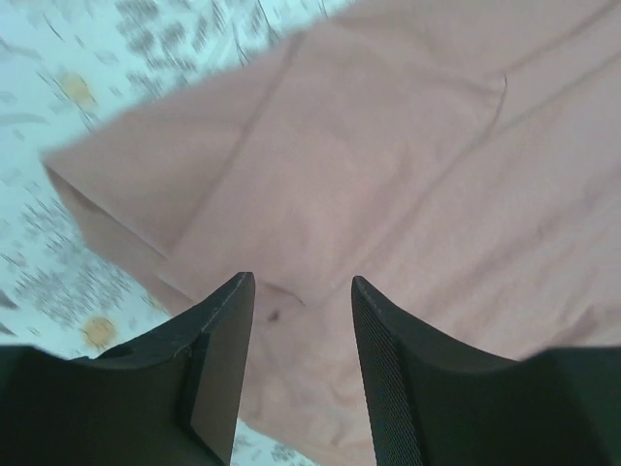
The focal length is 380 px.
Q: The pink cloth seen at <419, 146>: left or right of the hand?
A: right
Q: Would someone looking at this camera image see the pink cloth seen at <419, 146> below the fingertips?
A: no
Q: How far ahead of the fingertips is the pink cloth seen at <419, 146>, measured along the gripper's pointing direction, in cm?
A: about 10.9 centimeters
